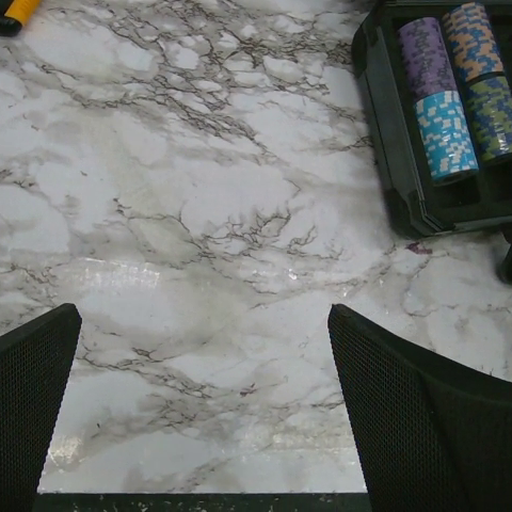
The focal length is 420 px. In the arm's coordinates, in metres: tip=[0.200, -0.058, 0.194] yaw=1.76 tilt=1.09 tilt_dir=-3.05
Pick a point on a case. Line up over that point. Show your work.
Case: at (511, 197)
Where the gripper would land: (167, 332)
Gap right in the image ≈ 0.294 m
Gap up in the image ≈ 0.118 m
Image right, in the arm's axes = (cos(yaw), sin(yaw)) = (cos(1.76), sin(1.76)) = (-0.188, 0.982)
Image up, in the arm's axes = (-sin(yaw), cos(yaw)) = (-0.982, -0.188)
Move = gap right × image right + gap up × image up = 0.294 × (-0.188, 0.982) + 0.118 × (-0.982, -0.188) = (-0.171, 0.267) m
Goal = tip + move = (0.200, -0.058) + (-0.171, 0.267) = (0.029, 0.209) m
Length of the move = √((-0.171)² + 0.267²) = 0.317 m
Lined up already (within 0.02 m)? 0.317 ≥ 0.02, so no
